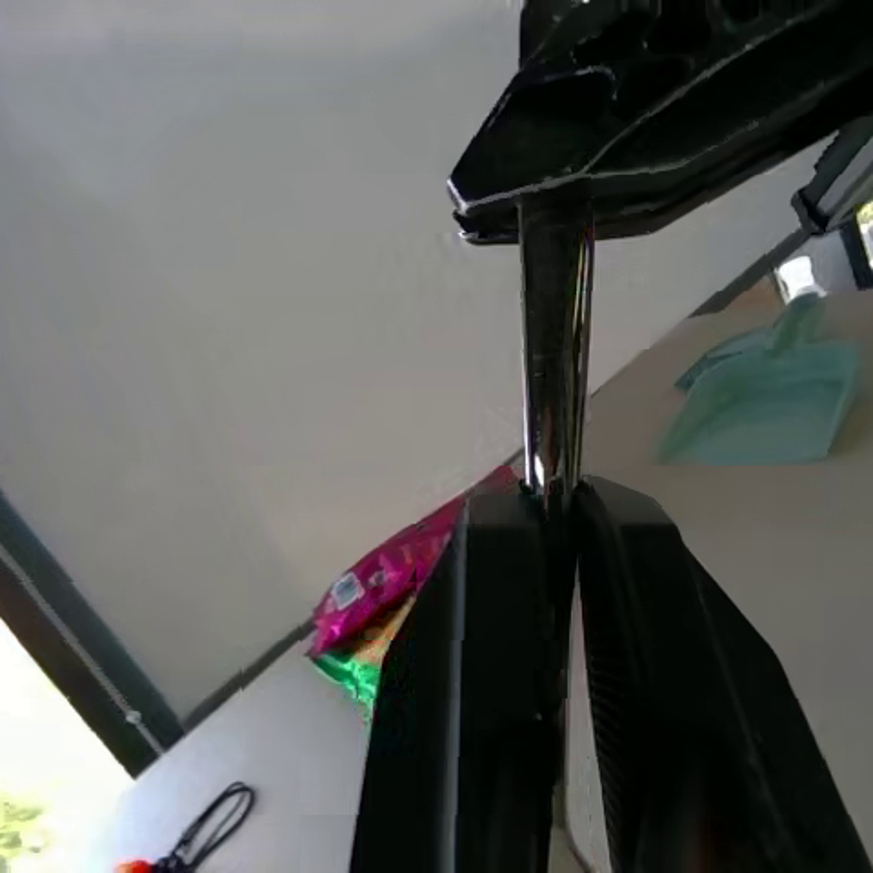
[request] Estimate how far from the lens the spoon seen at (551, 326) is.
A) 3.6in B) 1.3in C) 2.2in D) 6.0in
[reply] A) 3.6in
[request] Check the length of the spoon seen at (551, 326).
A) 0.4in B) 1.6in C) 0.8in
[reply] B) 1.6in
